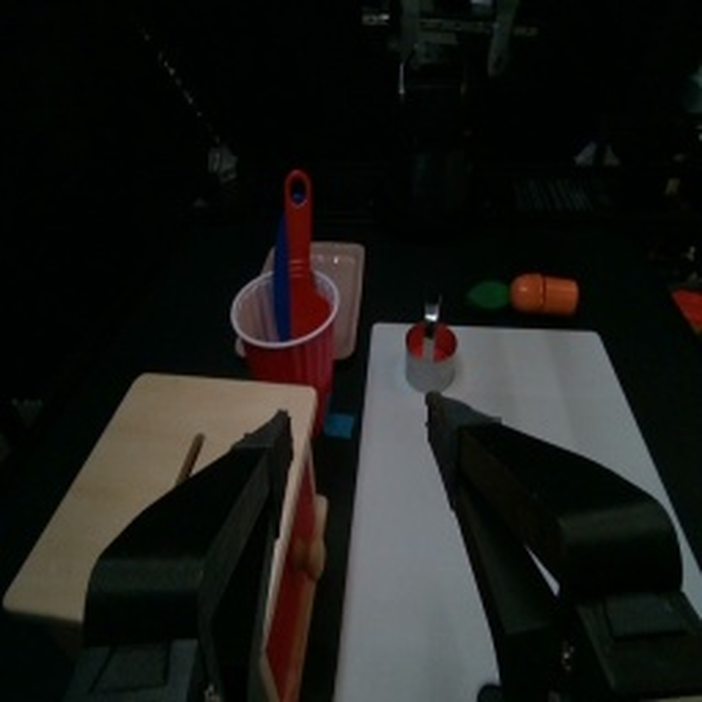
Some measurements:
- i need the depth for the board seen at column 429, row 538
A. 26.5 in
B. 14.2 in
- B.
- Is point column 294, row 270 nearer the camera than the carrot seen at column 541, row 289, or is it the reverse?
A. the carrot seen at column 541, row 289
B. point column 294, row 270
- B.
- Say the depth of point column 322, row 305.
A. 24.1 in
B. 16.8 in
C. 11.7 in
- B.
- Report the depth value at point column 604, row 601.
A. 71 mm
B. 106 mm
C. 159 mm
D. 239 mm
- A.
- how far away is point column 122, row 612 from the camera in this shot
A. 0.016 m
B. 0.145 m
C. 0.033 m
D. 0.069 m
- D.
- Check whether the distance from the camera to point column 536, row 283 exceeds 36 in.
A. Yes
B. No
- B.
